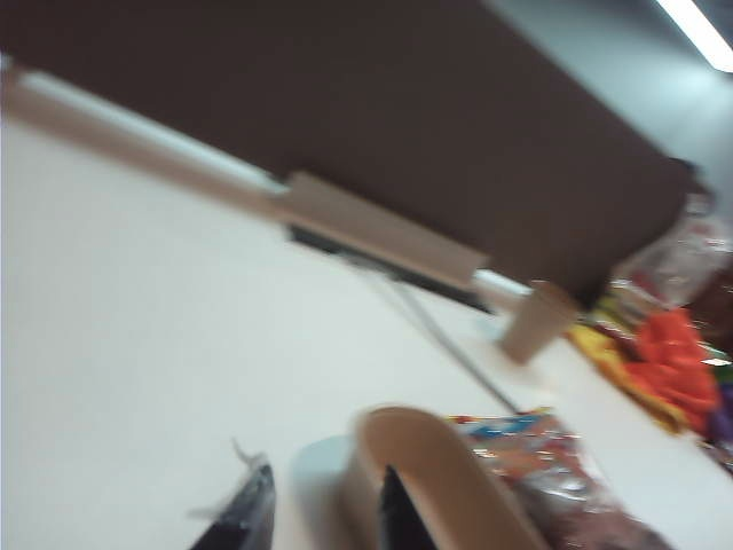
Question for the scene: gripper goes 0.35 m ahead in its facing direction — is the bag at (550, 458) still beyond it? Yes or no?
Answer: No
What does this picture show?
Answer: A blurry, tilted view of a white table with a tan oval container, a shiny colorful wrapper, a small tan cup and some bright items at the right.
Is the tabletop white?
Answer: Yes, it's white.
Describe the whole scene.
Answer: A white surface seen at a tilt holds a tan oval container next to a shiny, colorful package, with dark gripper tips at the bottom edge. Farther back are a tan cup-like object, a cable and a pile of bright orange, yellow and purple items. A dark panel rises behind the table, and a bright light shows at the top right.
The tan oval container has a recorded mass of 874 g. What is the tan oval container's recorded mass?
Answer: Its recorded mass is 874 g.
